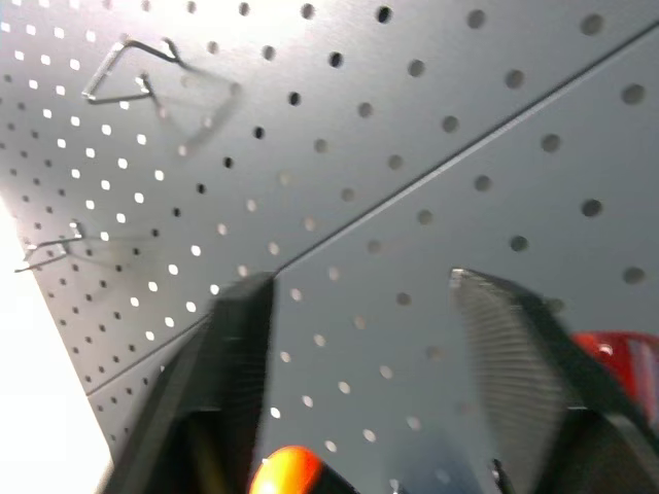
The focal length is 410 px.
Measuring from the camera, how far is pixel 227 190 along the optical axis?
0.217 m

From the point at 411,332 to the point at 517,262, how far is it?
0.054 metres

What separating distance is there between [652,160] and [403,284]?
0.098 meters

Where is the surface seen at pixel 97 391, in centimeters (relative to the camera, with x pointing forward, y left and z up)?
(32.0, 18.4, -11.5)

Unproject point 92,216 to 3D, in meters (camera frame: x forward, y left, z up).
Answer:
(0.275, 0.162, 0.021)

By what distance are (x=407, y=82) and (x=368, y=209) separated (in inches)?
2.14

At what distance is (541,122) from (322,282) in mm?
114

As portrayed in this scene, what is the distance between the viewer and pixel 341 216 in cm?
18.8

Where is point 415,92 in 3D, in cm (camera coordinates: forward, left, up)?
(16.1, -3.4, 6.2)

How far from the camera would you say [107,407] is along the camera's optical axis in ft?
1.041

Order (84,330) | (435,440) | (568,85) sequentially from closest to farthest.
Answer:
(568,85), (435,440), (84,330)

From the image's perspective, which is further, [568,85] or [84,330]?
[84,330]

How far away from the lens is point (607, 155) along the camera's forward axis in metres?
0.135

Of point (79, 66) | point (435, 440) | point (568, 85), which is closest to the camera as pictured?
point (568, 85)

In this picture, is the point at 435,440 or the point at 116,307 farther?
the point at 116,307

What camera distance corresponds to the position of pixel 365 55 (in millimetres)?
168

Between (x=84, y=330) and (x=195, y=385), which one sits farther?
(x=84, y=330)

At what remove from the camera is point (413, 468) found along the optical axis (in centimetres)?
19.2

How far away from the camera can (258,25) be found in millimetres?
190

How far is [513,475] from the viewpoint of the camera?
7.3 centimetres

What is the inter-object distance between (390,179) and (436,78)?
0.141ft

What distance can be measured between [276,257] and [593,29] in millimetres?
159

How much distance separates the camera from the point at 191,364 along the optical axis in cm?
6.7
